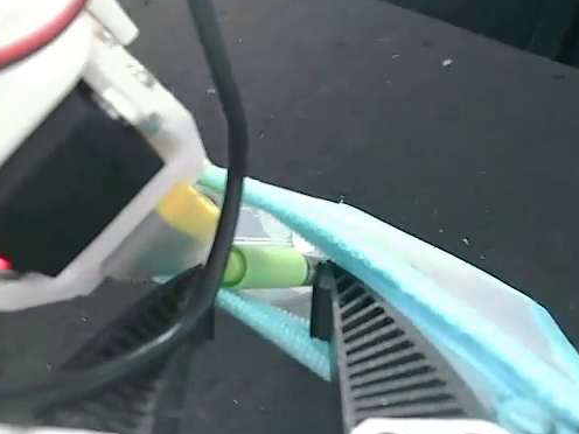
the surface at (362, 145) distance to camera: 13.6 in
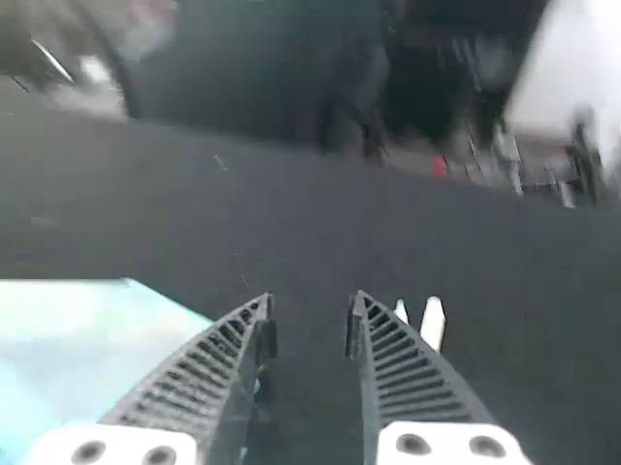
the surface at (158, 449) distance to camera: 2.8 in
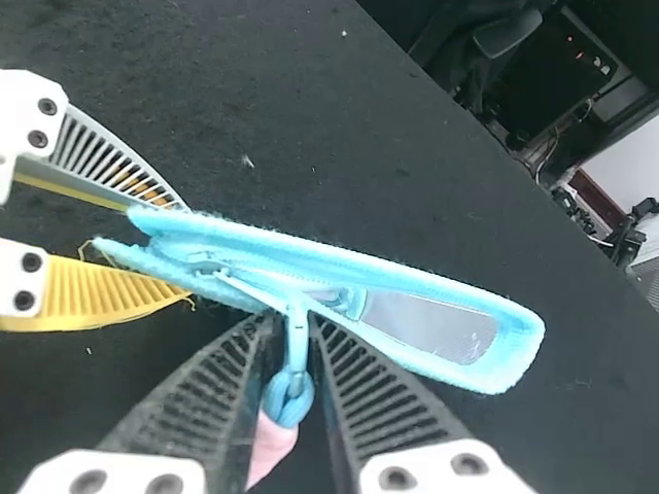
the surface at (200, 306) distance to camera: 11.6 in
